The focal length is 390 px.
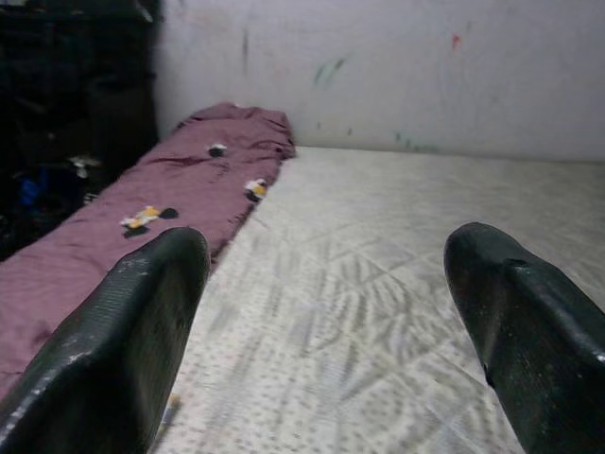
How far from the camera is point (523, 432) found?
71 mm

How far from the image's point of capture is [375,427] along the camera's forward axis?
1.581ft

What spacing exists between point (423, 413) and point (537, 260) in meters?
0.50

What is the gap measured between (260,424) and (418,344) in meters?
0.27

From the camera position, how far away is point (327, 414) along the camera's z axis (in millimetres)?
497

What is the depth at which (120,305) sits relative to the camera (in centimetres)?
6.4

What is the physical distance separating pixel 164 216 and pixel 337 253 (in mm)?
428

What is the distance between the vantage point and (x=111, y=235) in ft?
2.86

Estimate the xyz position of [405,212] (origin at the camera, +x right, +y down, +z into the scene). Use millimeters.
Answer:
(256, -37, 987)

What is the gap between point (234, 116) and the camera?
1396mm

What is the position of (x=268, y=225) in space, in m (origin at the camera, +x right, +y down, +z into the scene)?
(-0.088, -0.003, 0.930)

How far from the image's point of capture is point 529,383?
0.07 metres

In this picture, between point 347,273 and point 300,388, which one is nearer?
point 300,388

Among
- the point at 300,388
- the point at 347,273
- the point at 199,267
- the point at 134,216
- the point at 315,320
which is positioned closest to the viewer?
the point at 199,267

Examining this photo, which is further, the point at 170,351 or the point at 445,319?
the point at 445,319

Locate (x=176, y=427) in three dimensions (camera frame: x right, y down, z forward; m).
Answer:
(-0.163, 0.254, 0.483)

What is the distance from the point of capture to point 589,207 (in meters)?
1.01

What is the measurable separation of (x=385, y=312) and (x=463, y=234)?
59.8 centimetres

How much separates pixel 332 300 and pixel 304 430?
252mm

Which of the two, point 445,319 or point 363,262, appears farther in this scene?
point 363,262

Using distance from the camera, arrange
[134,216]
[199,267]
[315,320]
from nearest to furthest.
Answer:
1. [199,267]
2. [315,320]
3. [134,216]

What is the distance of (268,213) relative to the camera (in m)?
0.98

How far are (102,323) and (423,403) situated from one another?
1.753ft
